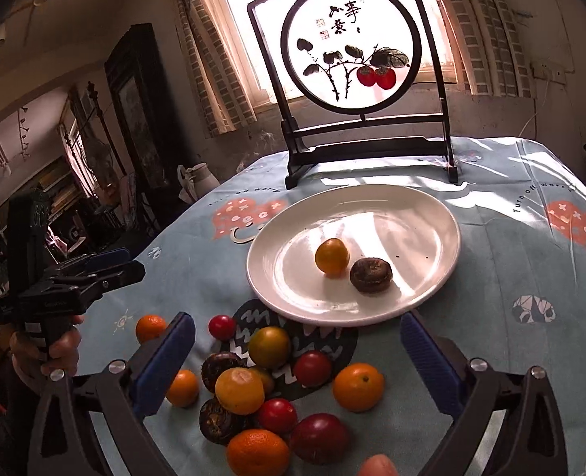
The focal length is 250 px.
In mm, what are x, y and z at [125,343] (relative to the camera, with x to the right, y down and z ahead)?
(-246, 153, 279)

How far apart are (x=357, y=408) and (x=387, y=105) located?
0.471 metres

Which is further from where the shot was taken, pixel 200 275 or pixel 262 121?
pixel 262 121

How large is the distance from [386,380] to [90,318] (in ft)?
1.685

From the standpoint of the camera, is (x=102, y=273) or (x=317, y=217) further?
(x=317, y=217)

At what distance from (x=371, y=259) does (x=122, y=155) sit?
7.368 ft

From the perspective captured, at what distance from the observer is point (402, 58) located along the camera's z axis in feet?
1.053

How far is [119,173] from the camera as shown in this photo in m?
1.837

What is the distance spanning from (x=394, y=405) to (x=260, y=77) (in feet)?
4.579

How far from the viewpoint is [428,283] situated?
0.211 m

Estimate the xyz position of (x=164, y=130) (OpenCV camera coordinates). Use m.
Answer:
(-0.846, -0.707, 1.367)

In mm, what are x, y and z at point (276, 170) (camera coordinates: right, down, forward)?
(-45, -186, 663)

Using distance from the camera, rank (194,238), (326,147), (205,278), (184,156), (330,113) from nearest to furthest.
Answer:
(205,278)
(194,238)
(326,147)
(330,113)
(184,156)

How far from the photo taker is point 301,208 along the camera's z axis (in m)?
0.384

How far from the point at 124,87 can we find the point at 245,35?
0.970 metres

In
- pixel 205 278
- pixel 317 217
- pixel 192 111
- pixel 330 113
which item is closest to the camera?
pixel 205 278

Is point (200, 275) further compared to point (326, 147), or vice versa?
point (326, 147)

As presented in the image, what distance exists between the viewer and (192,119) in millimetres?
1414

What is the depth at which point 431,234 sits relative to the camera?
0.269m

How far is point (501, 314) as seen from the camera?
6.12 inches

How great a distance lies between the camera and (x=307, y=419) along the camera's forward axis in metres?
0.131

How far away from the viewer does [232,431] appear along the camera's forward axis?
0.144 m

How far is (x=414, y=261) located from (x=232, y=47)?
4.358 feet
